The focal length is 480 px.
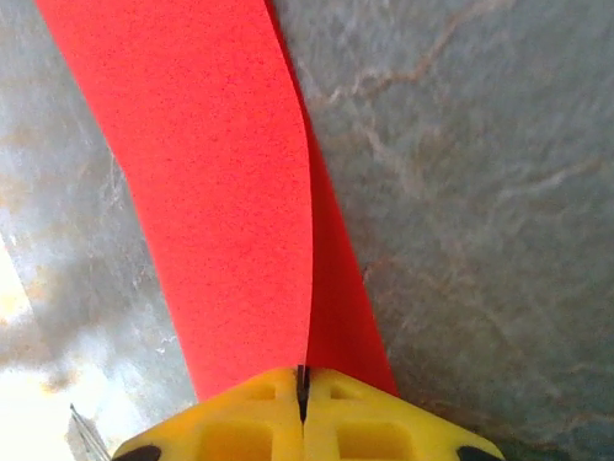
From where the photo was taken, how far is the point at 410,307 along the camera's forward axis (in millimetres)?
77

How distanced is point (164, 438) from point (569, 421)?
0.054 metres

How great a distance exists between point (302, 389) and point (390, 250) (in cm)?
2.8

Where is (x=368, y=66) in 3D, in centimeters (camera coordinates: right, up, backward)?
(0.9, 2.3, -6.6)

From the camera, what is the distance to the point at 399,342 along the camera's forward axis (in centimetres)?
8.3

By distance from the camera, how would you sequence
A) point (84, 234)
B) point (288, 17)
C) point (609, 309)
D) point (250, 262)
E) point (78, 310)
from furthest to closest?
point (78, 310) → point (84, 234) → point (250, 262) → point (288, 17) → point (609, 309)

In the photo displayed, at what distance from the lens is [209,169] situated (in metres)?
0.110

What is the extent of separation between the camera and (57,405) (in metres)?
0.718

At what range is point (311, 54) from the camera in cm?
7.3

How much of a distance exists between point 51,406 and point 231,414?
772mm

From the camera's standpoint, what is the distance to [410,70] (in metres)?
0.061

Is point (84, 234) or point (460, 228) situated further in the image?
point (84, 234)

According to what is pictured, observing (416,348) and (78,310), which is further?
(78,310)

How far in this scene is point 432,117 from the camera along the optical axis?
6.1cm

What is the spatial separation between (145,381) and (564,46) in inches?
9.77

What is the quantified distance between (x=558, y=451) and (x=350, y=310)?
3.7 cm

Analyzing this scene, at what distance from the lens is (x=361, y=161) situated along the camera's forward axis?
0.242 ft

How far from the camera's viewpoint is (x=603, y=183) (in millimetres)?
49

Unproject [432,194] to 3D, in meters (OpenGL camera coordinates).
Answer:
(0.017, 0.005, -0.066)

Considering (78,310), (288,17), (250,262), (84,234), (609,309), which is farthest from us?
(78,310)

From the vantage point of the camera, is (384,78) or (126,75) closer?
(384,78)

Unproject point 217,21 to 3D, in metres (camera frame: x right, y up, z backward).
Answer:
(-0.017, 0.039, -0.087)

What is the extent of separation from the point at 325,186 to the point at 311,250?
15mm
